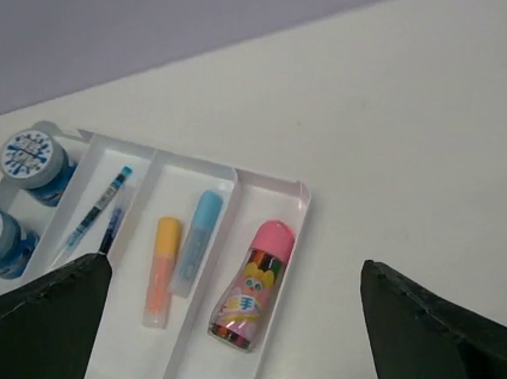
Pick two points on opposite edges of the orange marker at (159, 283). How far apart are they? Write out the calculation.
Actual size: about 11.7 cm
Edges: (153, 326), (171, 217)
Apparent size = sqrt((171 - 153)^2 + (326 - 217)^2) = 110 px
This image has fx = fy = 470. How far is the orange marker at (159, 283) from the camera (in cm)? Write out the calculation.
Distance from the camera = focal length * actual size / apparent size = 470 * 11.7 / 110 = 50.0 cm
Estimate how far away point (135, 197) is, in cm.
51.8
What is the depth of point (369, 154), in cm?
54.5
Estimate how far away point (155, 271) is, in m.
0.49
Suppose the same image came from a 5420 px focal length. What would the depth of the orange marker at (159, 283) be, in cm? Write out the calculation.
Distance from the camera = focal length * actual size / apparent size = 5420 * 11.7 / 110 = 576.5 cm
